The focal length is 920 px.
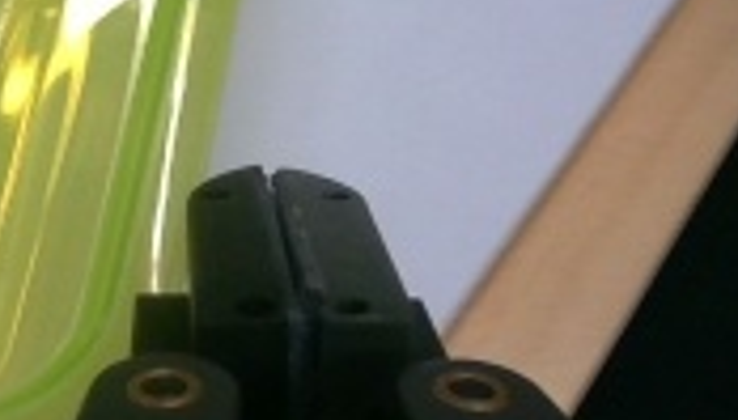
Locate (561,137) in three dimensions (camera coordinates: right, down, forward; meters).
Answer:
(0.037, -0.014, 0.194)

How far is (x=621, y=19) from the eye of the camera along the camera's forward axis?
0.704ft

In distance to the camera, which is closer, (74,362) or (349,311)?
(349,311)

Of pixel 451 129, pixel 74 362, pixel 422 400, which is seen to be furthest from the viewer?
pixel 451 129

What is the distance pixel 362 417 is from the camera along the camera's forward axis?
0.086 metres

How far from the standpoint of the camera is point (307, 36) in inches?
6.97

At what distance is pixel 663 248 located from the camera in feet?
0.675

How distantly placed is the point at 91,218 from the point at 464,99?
7.7cm

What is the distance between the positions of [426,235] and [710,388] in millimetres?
172

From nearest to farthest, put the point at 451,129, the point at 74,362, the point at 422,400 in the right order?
1. the point at 422,400
2. the point at 74,362
3. the point at 451,129

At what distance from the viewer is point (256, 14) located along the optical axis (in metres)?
0.175

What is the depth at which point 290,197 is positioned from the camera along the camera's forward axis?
0.112 metres

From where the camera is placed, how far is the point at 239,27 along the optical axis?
0.172m

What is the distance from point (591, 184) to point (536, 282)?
0.028m

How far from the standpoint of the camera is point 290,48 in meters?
0.175

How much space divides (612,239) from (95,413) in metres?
0.148

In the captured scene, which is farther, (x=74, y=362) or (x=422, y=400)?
(x=74, y=362)

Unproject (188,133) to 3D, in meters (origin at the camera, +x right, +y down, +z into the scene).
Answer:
(-0.032, -0.013, 0.160)

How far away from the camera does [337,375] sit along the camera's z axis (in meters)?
0.085

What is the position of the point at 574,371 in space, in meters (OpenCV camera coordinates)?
(0.039, 0.031, 0.185)

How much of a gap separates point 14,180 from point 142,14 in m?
0.040

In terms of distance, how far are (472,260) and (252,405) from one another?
93mm

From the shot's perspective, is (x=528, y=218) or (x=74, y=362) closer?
(x=74, y=362)
